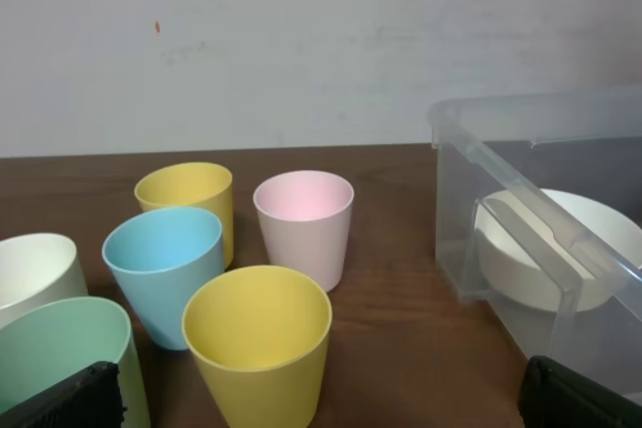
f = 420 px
If you covered the right half of this photo with your hand, would most of the green cup at [72, 334] still be visible?
Answer: Yes.
Turning the photo 90 degrees so its right edge becomes the bottom, would the green cup at [72, 334] be below or above the gripper?
Answer: Above.
